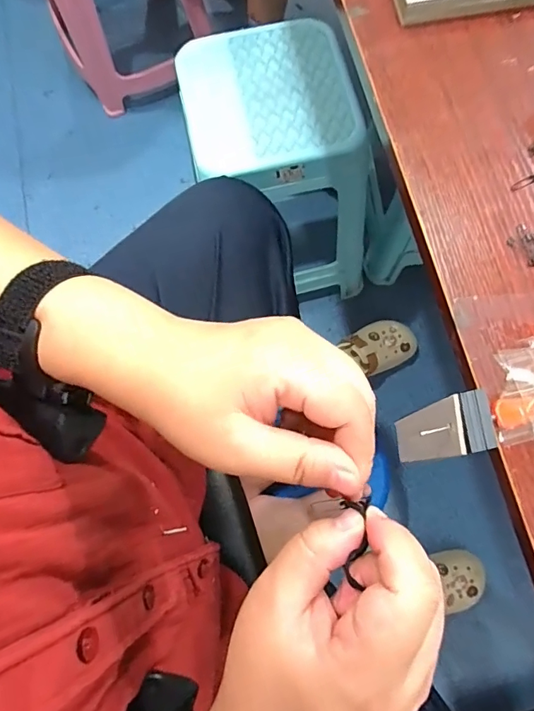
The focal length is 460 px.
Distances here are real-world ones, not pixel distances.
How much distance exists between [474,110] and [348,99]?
0.391 metres

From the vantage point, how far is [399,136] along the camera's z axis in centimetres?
30.5

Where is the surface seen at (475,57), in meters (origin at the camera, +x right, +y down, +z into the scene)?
(0.148, -0.211, 0.319)

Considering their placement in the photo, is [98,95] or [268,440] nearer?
[268,440]

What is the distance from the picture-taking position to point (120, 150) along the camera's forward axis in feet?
4.028

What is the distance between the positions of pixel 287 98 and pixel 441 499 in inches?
31.39

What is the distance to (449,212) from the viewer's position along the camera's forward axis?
0.287m

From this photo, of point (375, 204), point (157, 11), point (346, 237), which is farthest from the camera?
point (157, 11)

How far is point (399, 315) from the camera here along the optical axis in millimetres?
1011

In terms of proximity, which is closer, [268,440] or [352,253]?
[268,440]

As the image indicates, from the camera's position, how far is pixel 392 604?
0.507ft

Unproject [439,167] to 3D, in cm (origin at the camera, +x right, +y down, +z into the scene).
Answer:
(11.4, -12.4, 29.9)

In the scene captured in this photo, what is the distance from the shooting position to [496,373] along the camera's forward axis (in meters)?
0.254

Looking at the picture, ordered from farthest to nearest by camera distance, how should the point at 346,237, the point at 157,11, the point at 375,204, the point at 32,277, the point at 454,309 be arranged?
the point at 157,11
the point at 375,204
the point at 346,237
the point at 454,309
the point at 32,277

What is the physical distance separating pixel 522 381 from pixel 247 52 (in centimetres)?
65.7

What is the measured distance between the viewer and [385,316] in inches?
40.54

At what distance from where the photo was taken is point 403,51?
326 mm

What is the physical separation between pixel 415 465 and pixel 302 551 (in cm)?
83.7

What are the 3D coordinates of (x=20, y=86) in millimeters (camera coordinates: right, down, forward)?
(-701, -773, 1352)

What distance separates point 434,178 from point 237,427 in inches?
8.66

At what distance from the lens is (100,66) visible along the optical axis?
1.138m

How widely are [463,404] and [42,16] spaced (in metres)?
1.744

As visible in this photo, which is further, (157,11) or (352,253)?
(157,11)
